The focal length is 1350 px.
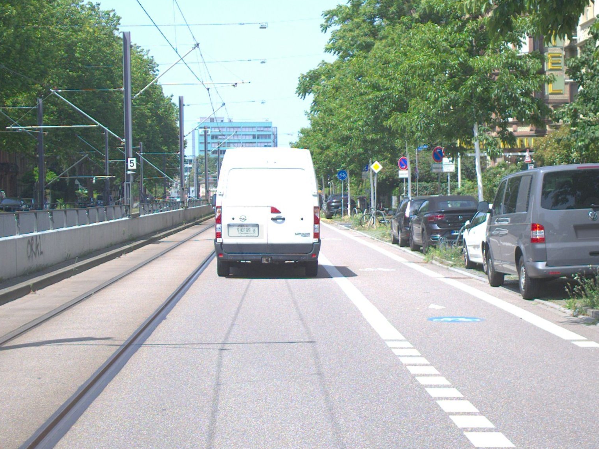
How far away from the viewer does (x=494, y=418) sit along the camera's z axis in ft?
32.2

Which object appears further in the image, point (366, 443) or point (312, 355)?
point (312, 355)

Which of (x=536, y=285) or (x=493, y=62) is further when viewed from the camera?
(x=493, y=62)

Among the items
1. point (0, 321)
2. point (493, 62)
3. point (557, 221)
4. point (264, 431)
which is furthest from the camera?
point (493, 62)

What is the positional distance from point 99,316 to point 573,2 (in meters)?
7.31

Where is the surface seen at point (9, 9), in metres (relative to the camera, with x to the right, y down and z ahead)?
(-15.20, -11.19, 70.35)

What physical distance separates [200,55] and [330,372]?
34.4 meters

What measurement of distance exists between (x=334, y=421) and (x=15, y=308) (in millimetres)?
10963

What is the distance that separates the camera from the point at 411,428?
927 centimetres

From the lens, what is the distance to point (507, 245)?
2245 centimetres

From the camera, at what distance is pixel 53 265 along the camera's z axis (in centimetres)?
2651

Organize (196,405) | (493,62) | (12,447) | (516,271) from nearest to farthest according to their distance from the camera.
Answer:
(12,447) < (196,405) < (516,271) < (493,62)

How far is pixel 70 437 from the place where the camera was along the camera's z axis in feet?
29.0

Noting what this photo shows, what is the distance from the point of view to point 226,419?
31.6 feet

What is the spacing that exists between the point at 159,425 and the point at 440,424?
1.99 meters

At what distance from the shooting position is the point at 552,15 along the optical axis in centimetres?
1516

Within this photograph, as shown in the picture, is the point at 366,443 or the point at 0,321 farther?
the point at 0,321

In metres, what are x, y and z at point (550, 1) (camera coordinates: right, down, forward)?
(2.69, -2.38, 14.44)

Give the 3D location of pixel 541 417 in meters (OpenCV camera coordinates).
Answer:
(1.77, 1.40, 9.87)

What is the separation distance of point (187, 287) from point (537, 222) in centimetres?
690

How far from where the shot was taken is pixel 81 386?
11.2 meters

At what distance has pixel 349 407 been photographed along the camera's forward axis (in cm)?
1019

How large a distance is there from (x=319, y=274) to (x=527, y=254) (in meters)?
5.89
